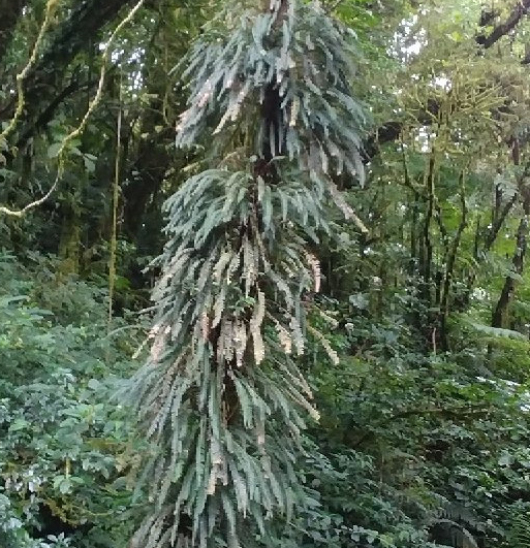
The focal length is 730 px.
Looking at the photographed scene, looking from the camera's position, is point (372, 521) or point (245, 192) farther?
point (372, 521)

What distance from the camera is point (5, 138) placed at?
6.11 metres

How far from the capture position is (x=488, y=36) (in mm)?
9678

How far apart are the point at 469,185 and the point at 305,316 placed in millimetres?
7001

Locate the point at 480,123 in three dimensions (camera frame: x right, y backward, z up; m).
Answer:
(2.65, -9.10, 1.85)

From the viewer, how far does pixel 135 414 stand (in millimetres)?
3654

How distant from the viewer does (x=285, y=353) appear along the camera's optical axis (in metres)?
3.60

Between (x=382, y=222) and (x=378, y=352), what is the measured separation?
2067 mm

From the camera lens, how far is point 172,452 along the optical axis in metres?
3.35

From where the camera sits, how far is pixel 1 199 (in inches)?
240

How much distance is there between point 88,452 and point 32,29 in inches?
175

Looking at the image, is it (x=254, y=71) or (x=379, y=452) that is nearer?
(x=254, y=71)

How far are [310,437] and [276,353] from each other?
3274mm

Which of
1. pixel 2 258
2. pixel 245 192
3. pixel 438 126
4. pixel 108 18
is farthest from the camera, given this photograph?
pixel 438 126

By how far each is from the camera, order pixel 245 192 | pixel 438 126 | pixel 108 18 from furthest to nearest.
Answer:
pixel 438 126 > pixel 108 18 > pixel 245 192

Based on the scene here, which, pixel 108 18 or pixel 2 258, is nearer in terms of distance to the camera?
pixel 2 258

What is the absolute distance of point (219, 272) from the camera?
3244 mm

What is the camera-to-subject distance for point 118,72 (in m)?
7.02

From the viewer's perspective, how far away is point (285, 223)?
3.51m

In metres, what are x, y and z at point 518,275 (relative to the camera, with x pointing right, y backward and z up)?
(3.32, -9.74, -0.01)

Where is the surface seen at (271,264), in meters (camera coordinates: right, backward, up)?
(0.03, -3.46, 0.04)

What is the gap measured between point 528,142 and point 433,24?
238 cm

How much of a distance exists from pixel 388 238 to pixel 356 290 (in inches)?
36.9
